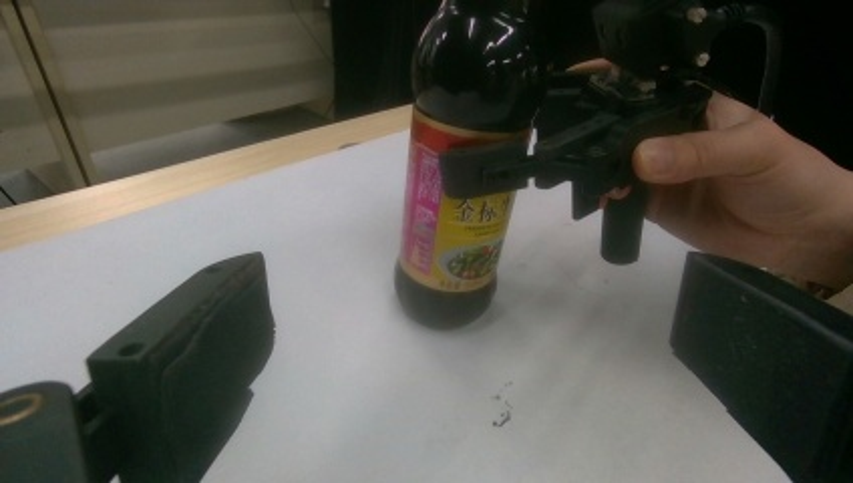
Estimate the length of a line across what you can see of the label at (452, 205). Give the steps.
Actual size ≈ 5.7 cm
Edges: (404, 196), (509, 216)
Apparent size = √((509 − 404)² + (216 − 196)²) = 107 px
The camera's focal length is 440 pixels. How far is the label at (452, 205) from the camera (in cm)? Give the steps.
Distance from the camera = focal length × actual size ÷ apparent size = 440 × 5.7 ÷ 107 = 23.4 cm
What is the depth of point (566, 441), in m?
0.221
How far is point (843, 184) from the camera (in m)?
0.197
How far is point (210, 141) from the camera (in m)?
1.894
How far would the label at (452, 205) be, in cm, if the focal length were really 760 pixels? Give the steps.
Distance from the camera = focal length × actual size ÷ apparent size = 760 × 5.7 ÷ 107 = 40.5 cm
